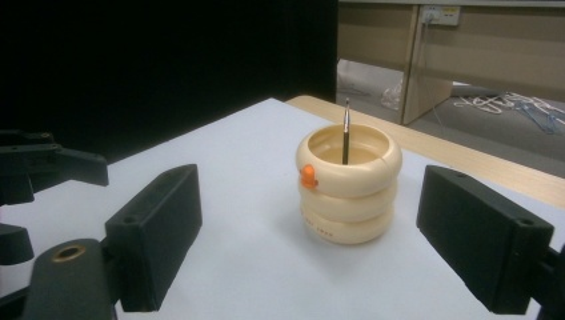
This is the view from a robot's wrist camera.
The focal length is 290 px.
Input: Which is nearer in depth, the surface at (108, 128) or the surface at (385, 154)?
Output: surface at (385, 154)
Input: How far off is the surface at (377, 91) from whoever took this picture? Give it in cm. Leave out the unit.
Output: 236.8
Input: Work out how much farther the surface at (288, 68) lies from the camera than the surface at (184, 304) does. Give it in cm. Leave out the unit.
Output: 98.7
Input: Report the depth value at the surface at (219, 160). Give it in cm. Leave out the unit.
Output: 46.6
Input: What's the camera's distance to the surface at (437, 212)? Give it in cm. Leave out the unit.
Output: 9.1
